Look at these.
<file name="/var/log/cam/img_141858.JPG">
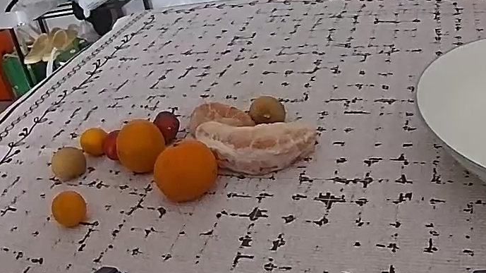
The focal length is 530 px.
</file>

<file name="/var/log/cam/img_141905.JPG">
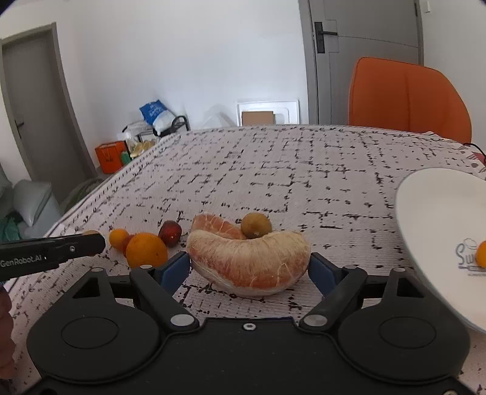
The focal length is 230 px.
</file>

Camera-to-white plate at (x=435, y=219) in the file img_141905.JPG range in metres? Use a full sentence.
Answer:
The white plate at (x=435, y=219) in the file img_141905.JPG is at a depth of 0.170 m.
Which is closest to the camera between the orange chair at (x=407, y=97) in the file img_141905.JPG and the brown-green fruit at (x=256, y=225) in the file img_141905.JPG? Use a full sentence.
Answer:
Of the brown-green fruit at (x=256, y=225) in the file img_141905.JPG and the orange chair at (x=407, y=97) in the file img_141905.JPG, the one nearer the lens is the brown-green fruit.
